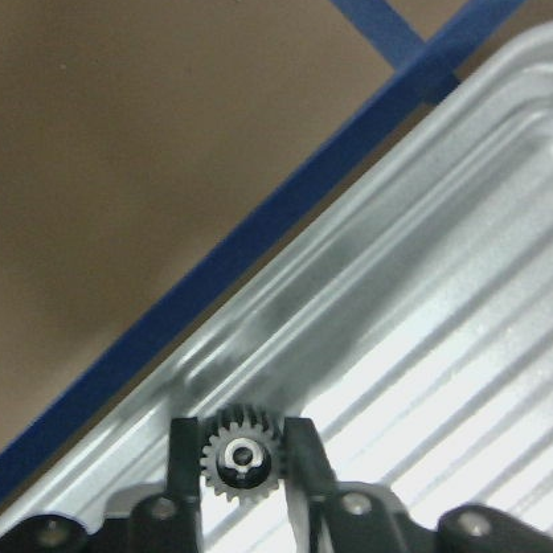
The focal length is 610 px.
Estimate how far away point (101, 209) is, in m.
0.160
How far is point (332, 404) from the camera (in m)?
0.161
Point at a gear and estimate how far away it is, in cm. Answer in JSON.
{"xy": [241, 453], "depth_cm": 15.6}
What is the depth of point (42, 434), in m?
0.164
